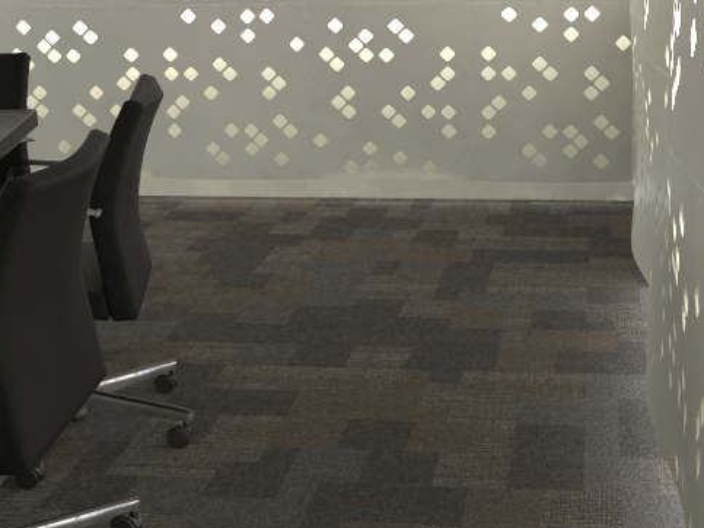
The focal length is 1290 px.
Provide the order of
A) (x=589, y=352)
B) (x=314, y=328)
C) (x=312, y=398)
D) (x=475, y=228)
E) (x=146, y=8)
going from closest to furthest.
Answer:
1. (x=312, y=398)
2. (x=589, y=352)
3. (x=314, y=328)
4. (x=475, y=228)
5. (x=146, y=8)

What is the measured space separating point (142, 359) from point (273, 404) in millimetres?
486

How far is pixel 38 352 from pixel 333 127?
290cm

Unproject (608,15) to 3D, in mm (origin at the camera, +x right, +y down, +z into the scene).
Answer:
(913, -885, 4520)

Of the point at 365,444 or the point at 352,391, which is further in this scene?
the point at 352,391

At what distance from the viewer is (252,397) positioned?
3.06 meters

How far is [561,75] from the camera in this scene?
4.60 meters

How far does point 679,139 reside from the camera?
1.79m

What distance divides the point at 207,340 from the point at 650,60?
4.52 ft

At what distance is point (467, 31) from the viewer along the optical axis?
4621 mm

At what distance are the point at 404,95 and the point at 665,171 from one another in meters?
2.36

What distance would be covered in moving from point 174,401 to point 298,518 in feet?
2.25

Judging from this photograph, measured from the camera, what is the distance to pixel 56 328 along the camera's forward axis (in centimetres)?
208

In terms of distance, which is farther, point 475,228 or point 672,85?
point 475,228

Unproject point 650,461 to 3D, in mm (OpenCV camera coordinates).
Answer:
(611, 404, 2629)

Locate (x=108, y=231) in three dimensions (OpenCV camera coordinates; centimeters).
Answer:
(-48, -7, 259)

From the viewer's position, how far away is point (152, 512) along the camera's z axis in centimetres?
252

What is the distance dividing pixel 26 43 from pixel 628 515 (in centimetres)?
333

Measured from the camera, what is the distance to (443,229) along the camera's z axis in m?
4.50

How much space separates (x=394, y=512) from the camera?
8.09 feet

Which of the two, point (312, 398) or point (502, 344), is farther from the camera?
point (502, 344)

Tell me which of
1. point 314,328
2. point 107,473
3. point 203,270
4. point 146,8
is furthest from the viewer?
point 146,8

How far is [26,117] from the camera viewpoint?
3005mm
